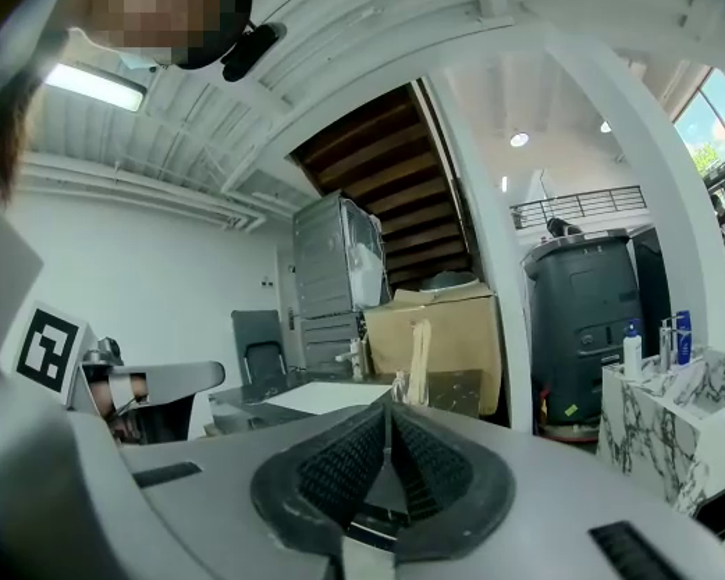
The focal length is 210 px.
If I'm looking through this camera, how far away is the toothbrush at pixel x=419, y=351?
A: 20 inches
B: 72 inches
C: 30 inches
D: 47 inches
A

Where along the depth axis is the spot at pixel x=464, y=148, counting from the camera?
A: 6 inches
B: 36 inches
C: 20 inches
D: 10 inches
B

Assess if the spot at pixel x=473, y=189 is at a larger distance from the camera than the spot at pixel x=345, y=139.
A: No
B: Yes
A

distance from camera to the spot at pixel x=244, y=360?
A: 89 inches
B: 194 inches
C: 40 inches
A

